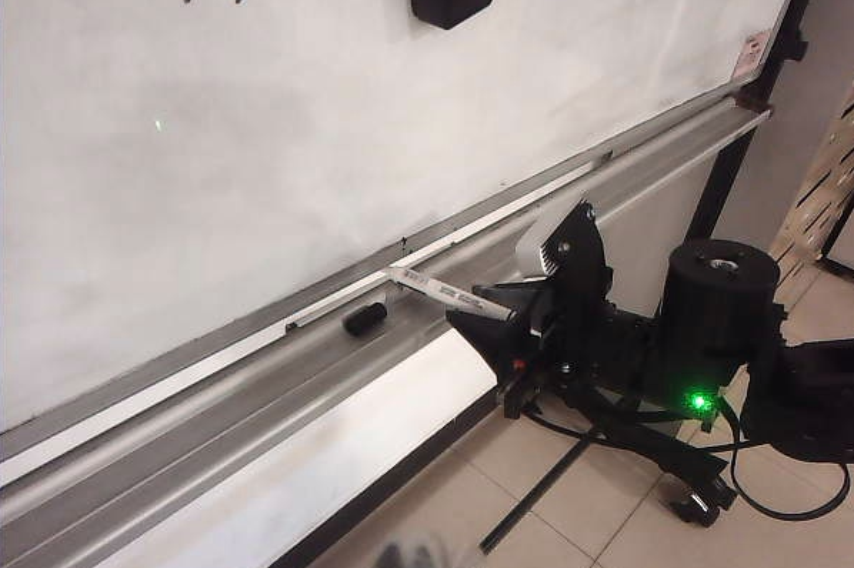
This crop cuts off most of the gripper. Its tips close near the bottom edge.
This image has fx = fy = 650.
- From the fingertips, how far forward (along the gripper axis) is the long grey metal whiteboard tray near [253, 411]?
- 0.272 m
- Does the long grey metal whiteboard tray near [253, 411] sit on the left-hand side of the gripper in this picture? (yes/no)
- Yes
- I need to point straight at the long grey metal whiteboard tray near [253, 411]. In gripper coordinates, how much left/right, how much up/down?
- 0.132 m left / 0.187 m down
